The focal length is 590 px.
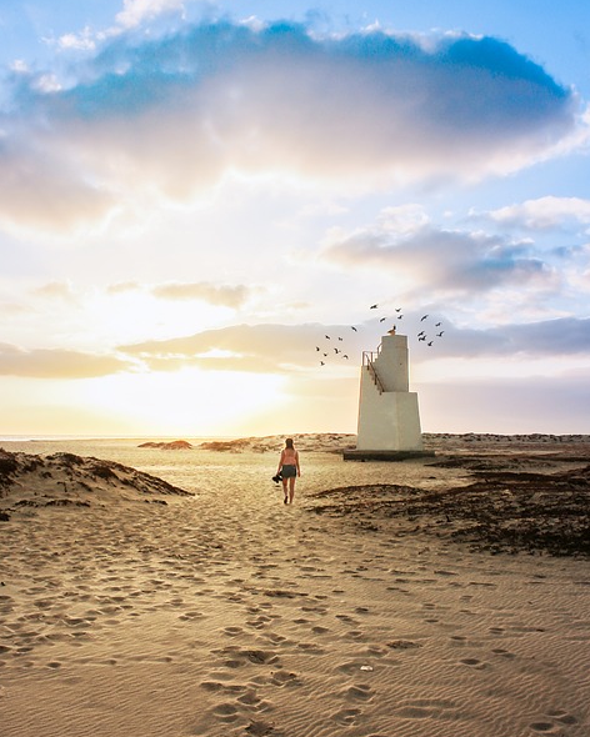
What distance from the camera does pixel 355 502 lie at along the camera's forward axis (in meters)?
18.7

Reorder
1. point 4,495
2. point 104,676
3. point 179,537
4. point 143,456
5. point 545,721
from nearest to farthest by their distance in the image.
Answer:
point 545,721, point 104,676, point 179,537, point 4,495, point 143,456

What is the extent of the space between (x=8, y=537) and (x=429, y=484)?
17.0 meters

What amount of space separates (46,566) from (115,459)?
35.6m

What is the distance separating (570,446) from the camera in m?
69.6

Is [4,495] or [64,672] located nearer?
[64,672]

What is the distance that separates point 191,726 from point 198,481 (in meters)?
23.3

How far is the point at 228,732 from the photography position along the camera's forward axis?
4379 mm

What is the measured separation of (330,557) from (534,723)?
655 centimetres

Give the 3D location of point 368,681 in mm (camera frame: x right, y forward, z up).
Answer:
(649, 5270, -2785)

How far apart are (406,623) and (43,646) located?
3976 millimetres

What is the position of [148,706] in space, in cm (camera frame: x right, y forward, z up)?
(-120, 484, -276)

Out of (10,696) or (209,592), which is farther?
(209,592)

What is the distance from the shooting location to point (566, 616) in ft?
23.4

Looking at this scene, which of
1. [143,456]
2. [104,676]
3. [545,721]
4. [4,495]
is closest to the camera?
[545,721]

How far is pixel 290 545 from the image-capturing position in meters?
12.1

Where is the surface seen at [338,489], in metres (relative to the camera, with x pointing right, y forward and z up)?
(1.61, 22.11, -4.53)

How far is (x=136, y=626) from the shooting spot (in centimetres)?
683

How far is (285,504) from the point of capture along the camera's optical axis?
61.7 feet

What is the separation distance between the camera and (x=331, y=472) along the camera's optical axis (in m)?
31.2

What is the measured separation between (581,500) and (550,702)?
1208cm

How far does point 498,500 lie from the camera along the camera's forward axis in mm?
16417
